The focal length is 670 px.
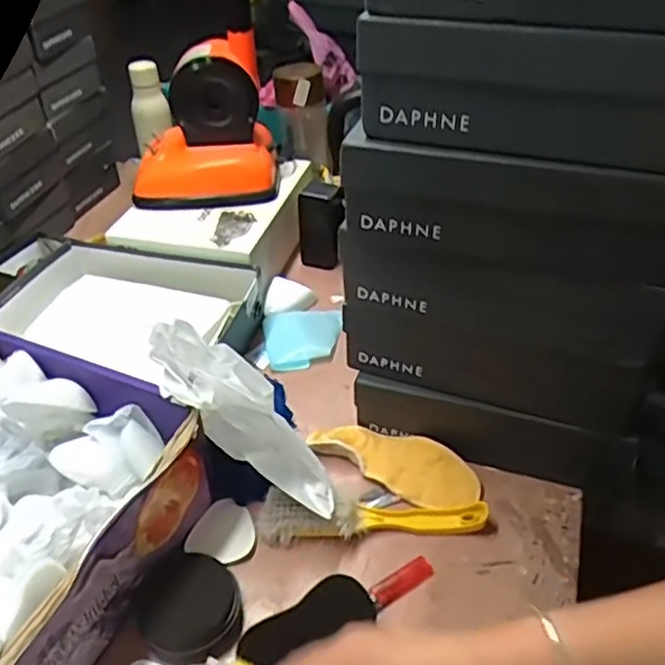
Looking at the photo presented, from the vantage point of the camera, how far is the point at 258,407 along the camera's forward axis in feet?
2.055

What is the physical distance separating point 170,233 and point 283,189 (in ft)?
0.607

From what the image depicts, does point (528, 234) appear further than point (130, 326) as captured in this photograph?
No

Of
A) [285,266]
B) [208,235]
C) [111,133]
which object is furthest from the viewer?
[111,133]

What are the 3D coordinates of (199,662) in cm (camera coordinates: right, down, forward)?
(-11.8, 29.2, 59.2)

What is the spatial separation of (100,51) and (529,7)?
2.768 ft

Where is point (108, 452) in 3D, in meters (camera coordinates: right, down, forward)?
(-0.222, 0.119, 0.663)

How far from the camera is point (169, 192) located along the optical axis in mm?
992

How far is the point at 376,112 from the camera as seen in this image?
53.3cm

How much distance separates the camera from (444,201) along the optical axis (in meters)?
0.548

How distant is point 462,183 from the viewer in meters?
0.532

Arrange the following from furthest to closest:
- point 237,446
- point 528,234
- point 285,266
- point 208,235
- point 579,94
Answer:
point 285,266 → point 208,235 → point 237,446 → point 528,234 → point 579,94

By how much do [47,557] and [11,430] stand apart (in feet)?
0.653

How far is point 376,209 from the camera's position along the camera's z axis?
581 mm

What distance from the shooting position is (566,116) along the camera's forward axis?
1.719 ft

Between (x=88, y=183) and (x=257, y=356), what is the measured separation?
0.578 meters

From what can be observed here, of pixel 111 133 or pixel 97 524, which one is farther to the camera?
pixel 111 133

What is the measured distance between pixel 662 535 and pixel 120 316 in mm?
836

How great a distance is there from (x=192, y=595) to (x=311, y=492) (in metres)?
0.148

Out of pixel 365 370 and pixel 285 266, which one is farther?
pixel 285 266

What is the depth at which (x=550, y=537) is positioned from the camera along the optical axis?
2.227 ft

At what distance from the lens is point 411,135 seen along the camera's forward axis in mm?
535

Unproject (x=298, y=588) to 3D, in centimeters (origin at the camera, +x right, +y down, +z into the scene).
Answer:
(-3.3, 24.9, 65.1)
